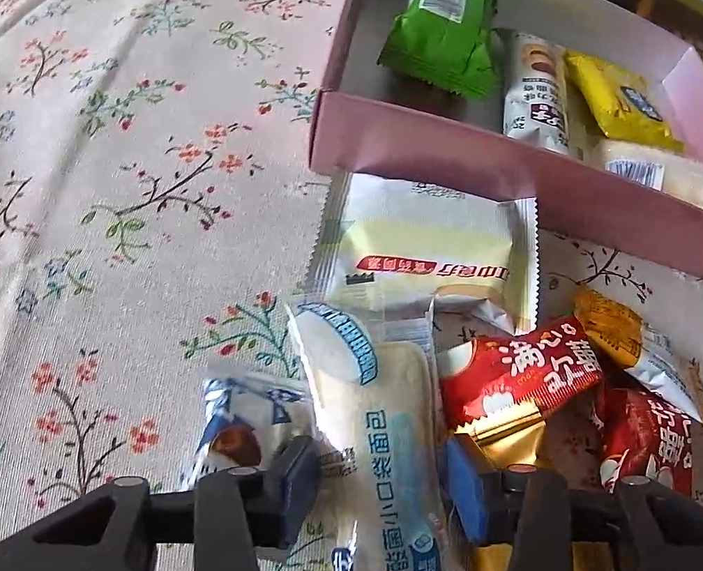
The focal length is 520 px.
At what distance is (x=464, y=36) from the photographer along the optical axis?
0.740ft

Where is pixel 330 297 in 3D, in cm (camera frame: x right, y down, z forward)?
(-0.7, 0.4, 18.0)

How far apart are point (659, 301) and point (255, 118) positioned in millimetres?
212

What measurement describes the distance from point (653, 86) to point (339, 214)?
0.963 feet

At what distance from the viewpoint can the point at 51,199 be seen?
195 mm

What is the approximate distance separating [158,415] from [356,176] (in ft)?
0.40

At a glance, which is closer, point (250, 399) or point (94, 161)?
point (250, 399)

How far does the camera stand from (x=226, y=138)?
0.22m

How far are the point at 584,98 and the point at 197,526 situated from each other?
0.30 m

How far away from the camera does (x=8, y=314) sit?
167mm

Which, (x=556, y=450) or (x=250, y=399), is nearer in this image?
(x=250, y=399)

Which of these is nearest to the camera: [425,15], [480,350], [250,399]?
[250,399]

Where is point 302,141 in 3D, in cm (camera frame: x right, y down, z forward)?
(-2.2, -6.5, 22.7)

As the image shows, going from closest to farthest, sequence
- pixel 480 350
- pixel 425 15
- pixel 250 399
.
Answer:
pixel 250 399 < pixel 480 350 < pixel 425 15

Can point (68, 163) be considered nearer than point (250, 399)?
No

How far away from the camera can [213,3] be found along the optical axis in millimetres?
276

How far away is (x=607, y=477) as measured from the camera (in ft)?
0.52

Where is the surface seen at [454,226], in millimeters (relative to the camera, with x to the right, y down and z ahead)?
(39, -23, 195)

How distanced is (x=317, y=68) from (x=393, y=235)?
11.9 centimetres

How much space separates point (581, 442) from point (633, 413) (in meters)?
0.03

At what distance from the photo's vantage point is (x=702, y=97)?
287 millimetres

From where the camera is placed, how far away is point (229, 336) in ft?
0.58

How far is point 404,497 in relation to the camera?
0.415 ft
